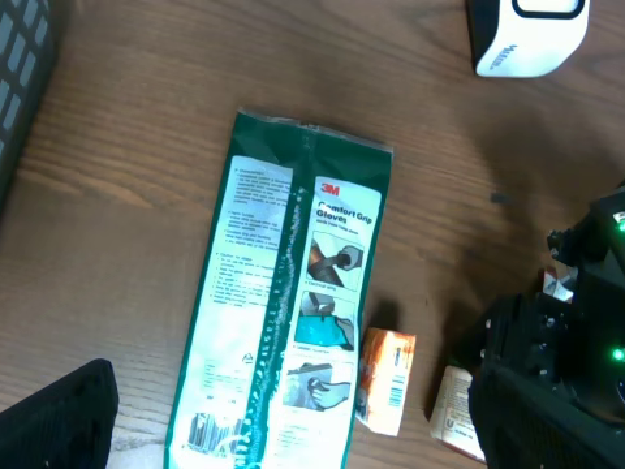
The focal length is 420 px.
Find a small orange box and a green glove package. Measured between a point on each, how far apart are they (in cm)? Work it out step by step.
Small orange box: at (387, 344), depth ~ 32.3 cm
Green glove package: at (263, 408), depth ~ 31.1 cm
Difference in the image plane ~ 10.3 cm
Depth difference = 32.3 - 31.1 = 1.2 cm
Total distance = sqrt(difference in the image plane**2 + depth difference**2) = sqrt(10.3**2 + 1.2**2) = 10.4 cm
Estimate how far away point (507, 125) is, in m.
0.425
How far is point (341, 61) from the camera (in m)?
0.412
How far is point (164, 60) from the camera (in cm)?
38.9
